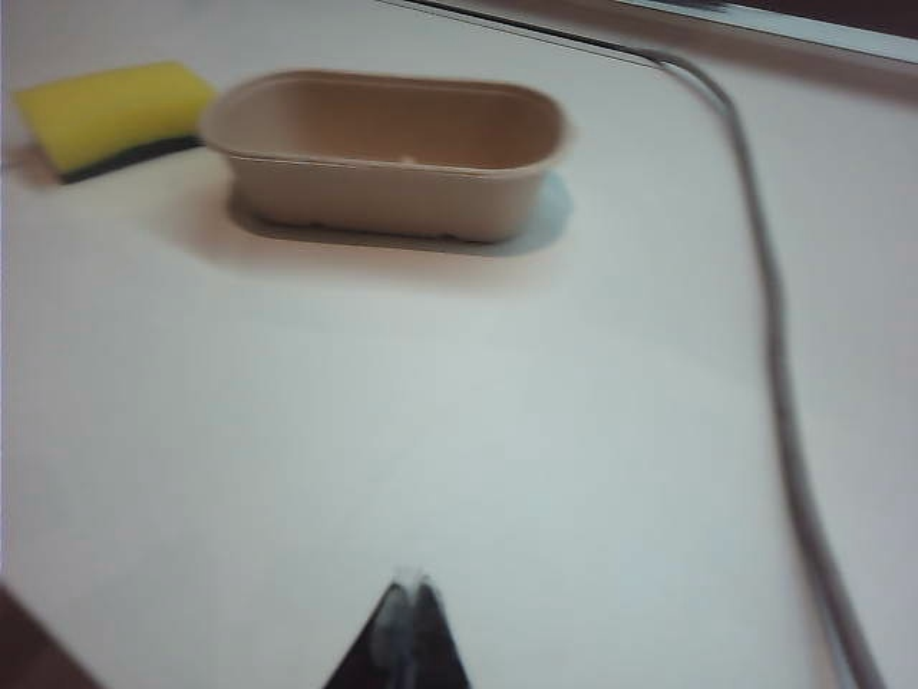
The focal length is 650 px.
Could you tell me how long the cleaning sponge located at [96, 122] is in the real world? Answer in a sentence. The object referred to as the cleaning sponge located at [96, 122] is roughly 10.2 cm long.
